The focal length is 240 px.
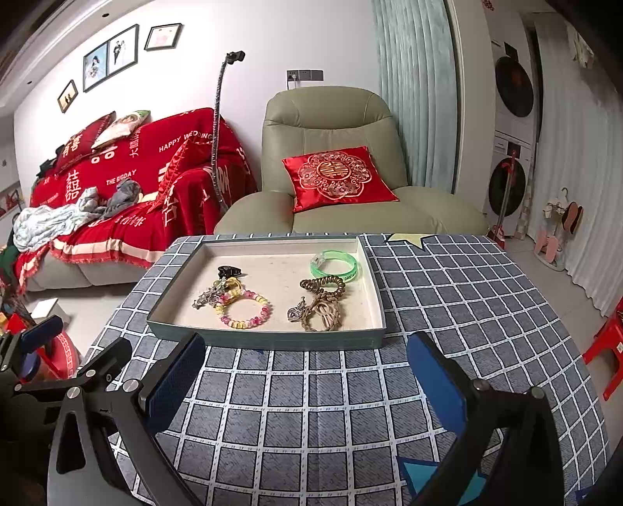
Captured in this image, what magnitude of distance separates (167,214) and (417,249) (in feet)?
2.861

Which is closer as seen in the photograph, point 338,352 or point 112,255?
point 338,352

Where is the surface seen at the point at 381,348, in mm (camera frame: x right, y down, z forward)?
(86, 94, 250)

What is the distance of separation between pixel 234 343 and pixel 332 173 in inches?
32.84

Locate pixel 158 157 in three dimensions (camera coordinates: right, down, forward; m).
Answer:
(-0.963, -0.709, 1.242)

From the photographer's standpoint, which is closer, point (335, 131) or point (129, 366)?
point (129, 366)

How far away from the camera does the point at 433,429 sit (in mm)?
161

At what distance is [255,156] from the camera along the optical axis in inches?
61.71

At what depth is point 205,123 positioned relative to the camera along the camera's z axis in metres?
1.232

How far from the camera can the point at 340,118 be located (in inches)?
42.81

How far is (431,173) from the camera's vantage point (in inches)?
40.86

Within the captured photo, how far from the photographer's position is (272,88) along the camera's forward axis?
1.330 meters

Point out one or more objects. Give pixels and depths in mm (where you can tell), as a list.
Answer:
- grey checked tablecloth [447, 296]: 310 mm
- black hair clip [229, 271]: 362 mm
- beaded bracelet [245, 310]
- brown coiled tie [323, 284]
- green bangle [335, 265]
- shallow tray [264, 343]: 249 mm

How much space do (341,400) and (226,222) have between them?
66.2 cm

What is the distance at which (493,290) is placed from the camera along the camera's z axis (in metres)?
0.308

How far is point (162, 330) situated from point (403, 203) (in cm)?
86.4

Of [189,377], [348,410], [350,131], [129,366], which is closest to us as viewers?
[189,377]

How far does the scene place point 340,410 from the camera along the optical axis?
0.633 feet
